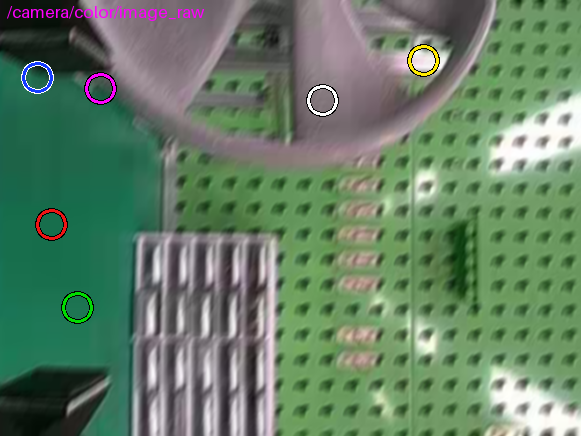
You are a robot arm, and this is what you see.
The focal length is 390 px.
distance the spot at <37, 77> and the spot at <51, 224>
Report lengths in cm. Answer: 15.0cm
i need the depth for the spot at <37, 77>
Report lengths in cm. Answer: 39.8cm
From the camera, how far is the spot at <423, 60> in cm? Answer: 37.9cm
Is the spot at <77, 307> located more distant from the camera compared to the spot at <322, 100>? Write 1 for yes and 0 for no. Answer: 1
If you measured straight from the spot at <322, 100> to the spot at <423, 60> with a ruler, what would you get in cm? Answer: 17.2cm
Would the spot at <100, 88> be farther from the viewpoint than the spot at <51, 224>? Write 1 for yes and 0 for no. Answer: 1
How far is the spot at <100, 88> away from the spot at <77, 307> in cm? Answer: 27.4cm
